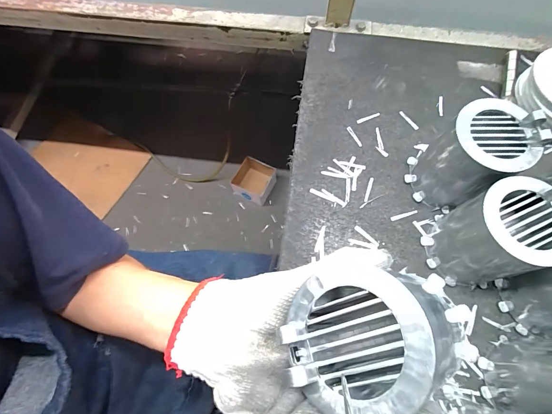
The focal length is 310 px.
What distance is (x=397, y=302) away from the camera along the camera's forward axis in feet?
0.550

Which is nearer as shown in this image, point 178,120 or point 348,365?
point 348,365

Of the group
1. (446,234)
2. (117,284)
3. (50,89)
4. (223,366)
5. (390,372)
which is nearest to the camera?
(390,372)

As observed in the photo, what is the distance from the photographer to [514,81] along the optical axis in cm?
46.5

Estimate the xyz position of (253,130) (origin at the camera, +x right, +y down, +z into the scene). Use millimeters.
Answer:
(-101, -334, 1343)

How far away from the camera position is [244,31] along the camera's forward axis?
53.6cm

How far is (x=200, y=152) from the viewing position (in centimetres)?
139.8

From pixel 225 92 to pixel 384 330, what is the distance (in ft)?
4.100

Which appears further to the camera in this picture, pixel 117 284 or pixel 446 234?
pixel 446 234

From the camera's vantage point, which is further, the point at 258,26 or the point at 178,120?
the point at 178,120

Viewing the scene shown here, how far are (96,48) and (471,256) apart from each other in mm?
1931

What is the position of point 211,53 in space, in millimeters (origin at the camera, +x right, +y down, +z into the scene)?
(-318, -750, 1507)

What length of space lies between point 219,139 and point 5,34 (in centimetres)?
129.6

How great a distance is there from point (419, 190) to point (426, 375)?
30.5 centimetres

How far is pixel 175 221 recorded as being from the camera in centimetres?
124.8

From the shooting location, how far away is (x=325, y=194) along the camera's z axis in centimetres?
42.1

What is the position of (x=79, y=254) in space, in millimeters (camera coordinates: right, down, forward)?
(-168, 41, 262)

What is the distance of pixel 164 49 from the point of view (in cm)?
155.4

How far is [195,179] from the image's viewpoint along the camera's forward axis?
4.242 ft

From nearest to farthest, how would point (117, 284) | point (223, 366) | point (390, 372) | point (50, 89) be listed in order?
point (390, 372), point (223, 366), point (117, 284), point (50, 89)

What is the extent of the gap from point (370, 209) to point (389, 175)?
0.060 meters

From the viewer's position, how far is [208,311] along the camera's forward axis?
0.217m

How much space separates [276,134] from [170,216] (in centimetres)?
56.7
